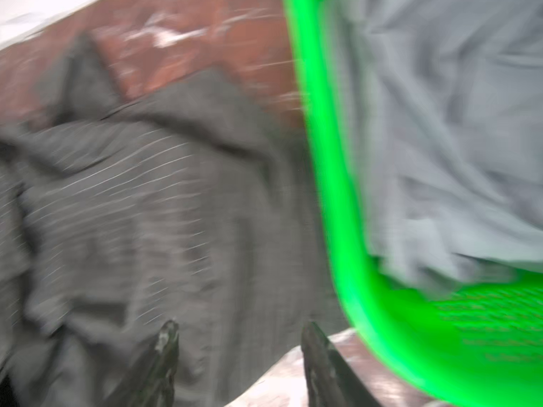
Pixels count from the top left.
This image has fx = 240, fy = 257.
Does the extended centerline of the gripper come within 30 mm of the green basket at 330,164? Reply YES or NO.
NO
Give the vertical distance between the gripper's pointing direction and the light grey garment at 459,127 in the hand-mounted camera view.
51 mm up
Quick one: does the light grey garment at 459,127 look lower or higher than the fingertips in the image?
higher
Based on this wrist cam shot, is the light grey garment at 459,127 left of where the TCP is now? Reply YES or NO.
NO
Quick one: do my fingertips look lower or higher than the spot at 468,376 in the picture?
higher
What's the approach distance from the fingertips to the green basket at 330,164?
74 mm
